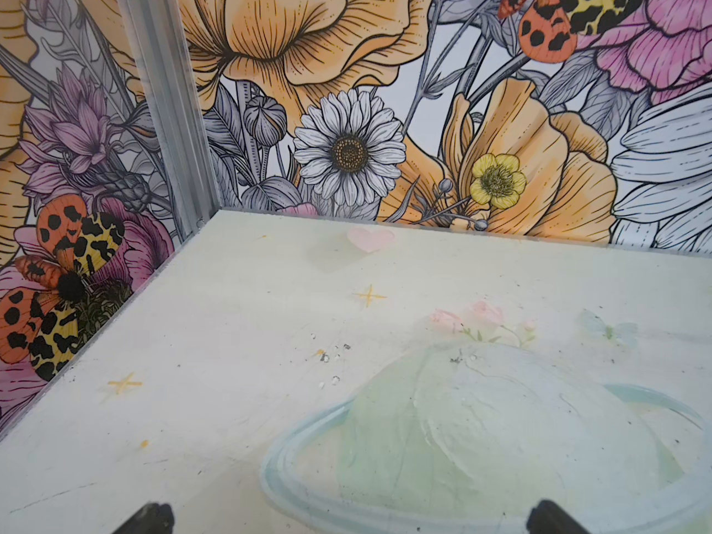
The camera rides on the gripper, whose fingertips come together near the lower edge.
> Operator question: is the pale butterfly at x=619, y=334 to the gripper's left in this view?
No
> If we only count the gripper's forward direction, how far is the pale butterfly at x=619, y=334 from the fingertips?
7.6 in
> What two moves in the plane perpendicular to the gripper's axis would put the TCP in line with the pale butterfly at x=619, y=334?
Right 8.6 in and down 2.3 in
